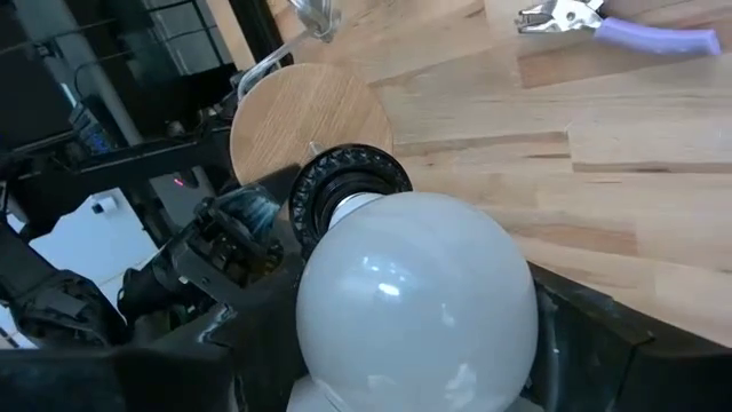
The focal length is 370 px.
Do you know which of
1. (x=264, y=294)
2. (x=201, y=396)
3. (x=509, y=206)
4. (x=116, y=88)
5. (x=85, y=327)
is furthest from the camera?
(x=116, y=88)

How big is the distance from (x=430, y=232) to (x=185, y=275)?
221mm

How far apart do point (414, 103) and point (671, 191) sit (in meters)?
0.27

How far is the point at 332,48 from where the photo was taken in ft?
1.65

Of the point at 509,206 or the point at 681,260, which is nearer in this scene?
the point at 681,260

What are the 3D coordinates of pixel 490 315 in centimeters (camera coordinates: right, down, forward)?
(2.3, 2.1, 7.1)

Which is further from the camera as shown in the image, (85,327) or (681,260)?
(681,260)

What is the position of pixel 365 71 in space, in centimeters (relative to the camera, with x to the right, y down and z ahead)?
(-1.0, -17.8, 48.2)

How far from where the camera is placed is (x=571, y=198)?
14.50 inches

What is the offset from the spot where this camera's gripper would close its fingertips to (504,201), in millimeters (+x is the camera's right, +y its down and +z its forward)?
(143, -25, 320)

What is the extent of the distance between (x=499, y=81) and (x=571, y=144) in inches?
3.57

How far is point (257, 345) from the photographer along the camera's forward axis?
6.8 cm

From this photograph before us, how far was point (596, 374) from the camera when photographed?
66 mm

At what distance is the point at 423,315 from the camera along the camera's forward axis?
69mm

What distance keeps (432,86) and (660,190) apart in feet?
0.79

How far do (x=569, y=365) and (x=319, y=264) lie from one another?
5.5 cm

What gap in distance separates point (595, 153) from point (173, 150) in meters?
0.49

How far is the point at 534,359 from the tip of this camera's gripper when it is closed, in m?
0.04

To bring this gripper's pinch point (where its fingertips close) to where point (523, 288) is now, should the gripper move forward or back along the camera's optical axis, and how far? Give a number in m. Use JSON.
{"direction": "back", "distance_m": 0.031}

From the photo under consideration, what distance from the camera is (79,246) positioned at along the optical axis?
212.4cm

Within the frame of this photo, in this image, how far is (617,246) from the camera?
36.0cm

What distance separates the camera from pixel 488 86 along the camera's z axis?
1.217ft

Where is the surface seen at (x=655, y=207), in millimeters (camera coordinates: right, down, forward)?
(245, 0, 317)

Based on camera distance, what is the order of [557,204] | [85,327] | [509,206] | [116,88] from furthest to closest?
[116,88] → [509,206] → [557,204] → [85,327]

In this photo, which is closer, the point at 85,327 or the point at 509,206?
the point at 85,327

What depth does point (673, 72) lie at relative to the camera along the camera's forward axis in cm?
26.5

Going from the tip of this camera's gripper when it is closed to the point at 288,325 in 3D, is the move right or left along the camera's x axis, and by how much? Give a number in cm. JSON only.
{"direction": "left", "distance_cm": 2.9}
